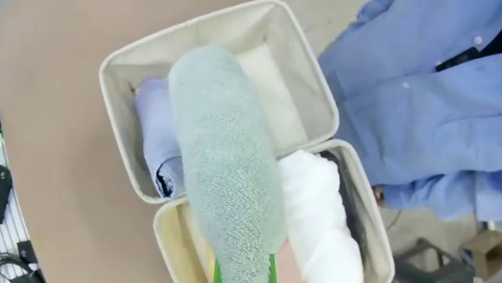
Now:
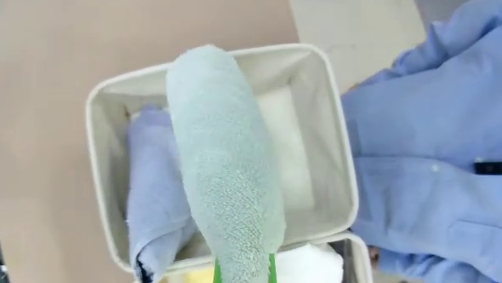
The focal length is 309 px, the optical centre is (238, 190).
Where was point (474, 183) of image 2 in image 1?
[440, 85]
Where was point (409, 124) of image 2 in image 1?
[377, 57]
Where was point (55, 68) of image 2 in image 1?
[62, 66]
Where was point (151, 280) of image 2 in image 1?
[171, 191]
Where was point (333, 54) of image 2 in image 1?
[312, 32]
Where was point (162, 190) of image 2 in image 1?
[170, 129]
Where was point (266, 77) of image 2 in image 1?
[244, 34]
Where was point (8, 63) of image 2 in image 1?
[18, 71]
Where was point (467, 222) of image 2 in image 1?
[446, 123]
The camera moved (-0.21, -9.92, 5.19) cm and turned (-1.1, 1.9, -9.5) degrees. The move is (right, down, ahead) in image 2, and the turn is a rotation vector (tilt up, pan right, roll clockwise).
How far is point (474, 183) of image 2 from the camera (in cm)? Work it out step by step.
Same point in image 1: (440, 85)
Lens distortion: too large to triangulate
Depth ≈ 31.1 cm
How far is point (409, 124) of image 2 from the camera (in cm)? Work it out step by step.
Same point in image 1: (377, 57)
Lens distortion: too large to triangulate
Depth ≈ 42.9 cm
